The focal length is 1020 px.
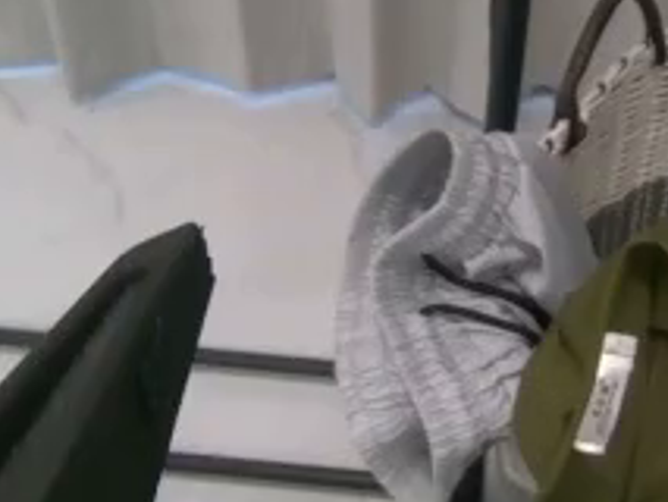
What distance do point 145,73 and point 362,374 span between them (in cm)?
108.2

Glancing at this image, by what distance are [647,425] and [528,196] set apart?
0.431 feet

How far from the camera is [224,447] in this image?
104.7cm

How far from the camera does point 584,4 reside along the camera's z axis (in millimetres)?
1351

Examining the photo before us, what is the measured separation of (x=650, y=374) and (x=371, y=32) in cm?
98.1

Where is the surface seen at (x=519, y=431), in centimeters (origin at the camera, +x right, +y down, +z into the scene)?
(9.4, 9.2, 50.5)

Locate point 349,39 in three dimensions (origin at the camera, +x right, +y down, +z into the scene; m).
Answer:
(0.027, -0.291, 1.426)

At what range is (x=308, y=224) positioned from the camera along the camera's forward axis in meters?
1.313

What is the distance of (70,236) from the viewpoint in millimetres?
1303

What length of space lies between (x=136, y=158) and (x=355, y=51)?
32.8 cm

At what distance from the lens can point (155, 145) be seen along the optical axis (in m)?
1.442

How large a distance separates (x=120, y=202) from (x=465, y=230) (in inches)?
35.51

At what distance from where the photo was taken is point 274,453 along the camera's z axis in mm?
1037

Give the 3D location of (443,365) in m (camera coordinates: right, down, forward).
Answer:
(0.057, 0.059, 0.514)

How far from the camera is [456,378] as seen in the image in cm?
51.2

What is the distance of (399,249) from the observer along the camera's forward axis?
20.76 inches

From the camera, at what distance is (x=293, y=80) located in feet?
4.969
